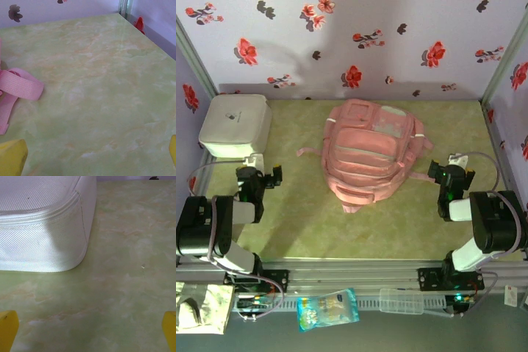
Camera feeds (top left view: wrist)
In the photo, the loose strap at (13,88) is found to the left of the gripper.
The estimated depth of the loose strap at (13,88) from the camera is eighteen centimetres.
